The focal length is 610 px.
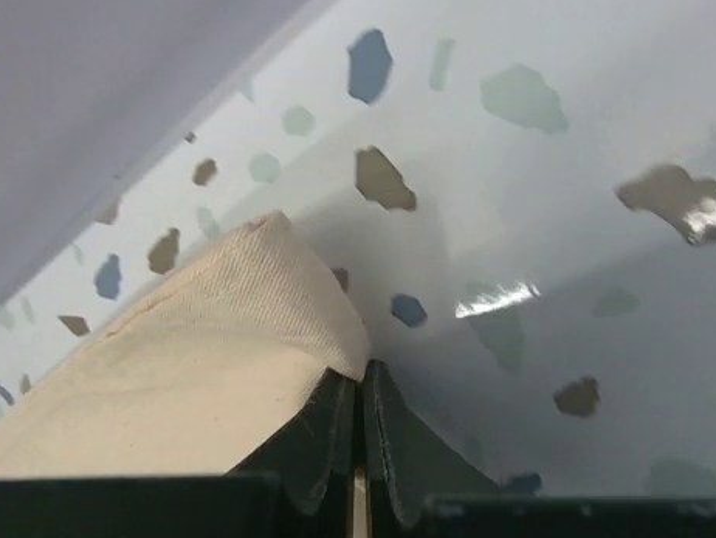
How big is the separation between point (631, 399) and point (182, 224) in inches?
5.19

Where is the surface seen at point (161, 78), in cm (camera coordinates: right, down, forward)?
(-5.5, -5.3, 17.4)

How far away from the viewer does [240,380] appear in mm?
171

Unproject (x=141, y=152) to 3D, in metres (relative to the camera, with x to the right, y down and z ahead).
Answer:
(-0.067, -0.036, 0.190)

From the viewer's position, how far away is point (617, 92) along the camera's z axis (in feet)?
0.37

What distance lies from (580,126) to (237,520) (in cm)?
10.7

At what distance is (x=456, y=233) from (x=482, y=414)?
1.64 inches

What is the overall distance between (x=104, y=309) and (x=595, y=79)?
6.76 inches

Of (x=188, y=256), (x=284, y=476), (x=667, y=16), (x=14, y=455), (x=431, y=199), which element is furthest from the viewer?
(x=14, y=455)

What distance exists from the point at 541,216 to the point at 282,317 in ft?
0.21

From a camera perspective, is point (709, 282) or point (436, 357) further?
point (436, 357)

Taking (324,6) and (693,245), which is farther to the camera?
(324,6)

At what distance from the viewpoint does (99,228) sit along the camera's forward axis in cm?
20.8

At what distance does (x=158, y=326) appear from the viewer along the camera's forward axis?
0.18m

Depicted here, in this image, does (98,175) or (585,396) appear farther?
(98,175)

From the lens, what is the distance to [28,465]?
0.806ft

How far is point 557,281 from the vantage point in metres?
0.12

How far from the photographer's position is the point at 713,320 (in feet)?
0.36

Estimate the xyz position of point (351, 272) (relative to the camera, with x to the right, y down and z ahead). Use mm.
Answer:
(-2, 1, 153)

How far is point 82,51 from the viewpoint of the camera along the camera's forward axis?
0.499ft

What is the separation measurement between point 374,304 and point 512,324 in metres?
0.04

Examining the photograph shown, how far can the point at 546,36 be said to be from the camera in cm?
12.0

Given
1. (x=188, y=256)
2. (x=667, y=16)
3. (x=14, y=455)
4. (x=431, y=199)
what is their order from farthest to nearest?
(x=14, y=455) → (x=188, y=256) → (x=431, y=199) → (x=667, y=16)
